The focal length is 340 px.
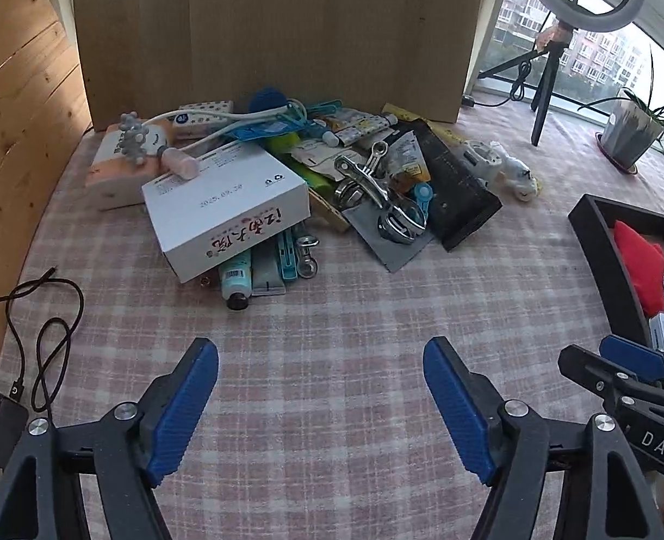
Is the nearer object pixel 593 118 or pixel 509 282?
pixel 509 282

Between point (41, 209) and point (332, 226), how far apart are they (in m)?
0.354

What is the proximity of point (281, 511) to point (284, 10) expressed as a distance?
1.612 ft

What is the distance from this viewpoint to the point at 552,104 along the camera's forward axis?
54.7 centimetres

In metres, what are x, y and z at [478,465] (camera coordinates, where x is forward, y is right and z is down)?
(0.066, 0.036, 0.048)

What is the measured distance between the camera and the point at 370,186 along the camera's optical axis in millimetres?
308

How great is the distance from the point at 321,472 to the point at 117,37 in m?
0.519

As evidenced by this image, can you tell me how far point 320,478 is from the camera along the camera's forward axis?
205 millimetres

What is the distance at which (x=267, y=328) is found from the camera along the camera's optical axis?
0.260 metres

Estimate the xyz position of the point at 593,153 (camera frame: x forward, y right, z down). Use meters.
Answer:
(0.492, 0.529, -0.224)

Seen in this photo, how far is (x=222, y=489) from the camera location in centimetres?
19.2

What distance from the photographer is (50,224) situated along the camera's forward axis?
0.938ft

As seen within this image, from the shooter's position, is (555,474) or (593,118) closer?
(555,474)

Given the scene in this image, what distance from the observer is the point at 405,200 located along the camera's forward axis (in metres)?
0.315

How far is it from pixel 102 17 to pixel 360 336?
0.485 metres

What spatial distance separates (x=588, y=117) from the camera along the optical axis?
0.562 meters

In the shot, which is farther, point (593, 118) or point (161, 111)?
point (593, 118)

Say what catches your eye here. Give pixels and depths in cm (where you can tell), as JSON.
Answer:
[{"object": "black pouch", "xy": [457, 188], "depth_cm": 31.7}, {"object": "potted plant", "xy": [634, 133]}, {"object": "white box", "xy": [229, 212], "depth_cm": 23.1}, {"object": "metal clip", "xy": [381, 204], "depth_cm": 30.6}]
